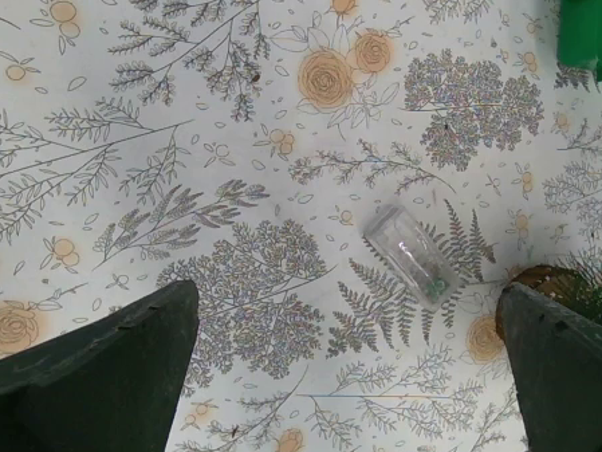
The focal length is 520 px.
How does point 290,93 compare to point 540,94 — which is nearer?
point 290,93

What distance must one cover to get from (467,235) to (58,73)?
29.4 cm

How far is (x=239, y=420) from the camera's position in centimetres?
34.8

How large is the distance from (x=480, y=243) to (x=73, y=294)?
0.29 m

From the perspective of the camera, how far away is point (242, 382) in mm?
347

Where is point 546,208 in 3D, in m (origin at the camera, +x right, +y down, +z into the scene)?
(0.206, -0.015, 0.419)

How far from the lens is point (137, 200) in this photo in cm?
31.9

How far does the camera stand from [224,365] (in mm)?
342

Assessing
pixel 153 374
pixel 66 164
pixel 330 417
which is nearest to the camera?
pixel 153 374

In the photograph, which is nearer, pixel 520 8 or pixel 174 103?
pixel 174 103

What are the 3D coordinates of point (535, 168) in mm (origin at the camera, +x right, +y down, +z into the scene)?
(193, -48, 413)

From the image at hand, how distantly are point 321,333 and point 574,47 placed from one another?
29.7 centimetres

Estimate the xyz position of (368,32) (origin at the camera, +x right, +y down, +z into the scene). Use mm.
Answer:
(47, -134, 358)

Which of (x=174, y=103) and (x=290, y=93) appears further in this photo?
(x=290, y=93)

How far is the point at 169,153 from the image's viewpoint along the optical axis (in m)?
0.32

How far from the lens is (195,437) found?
13.37 inches

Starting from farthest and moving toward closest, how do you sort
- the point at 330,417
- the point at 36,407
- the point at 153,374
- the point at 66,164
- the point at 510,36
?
the point at 510,36
the point at 330,417
the point at 66,164
the point at 153,374
the point at 36,407

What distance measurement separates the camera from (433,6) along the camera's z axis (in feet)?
1.22

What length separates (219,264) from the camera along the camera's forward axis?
337mm

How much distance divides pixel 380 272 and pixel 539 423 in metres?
0.26

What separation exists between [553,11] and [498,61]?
0.237ft

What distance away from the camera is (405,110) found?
14.60 inches

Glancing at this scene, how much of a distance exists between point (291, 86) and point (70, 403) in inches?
11.23
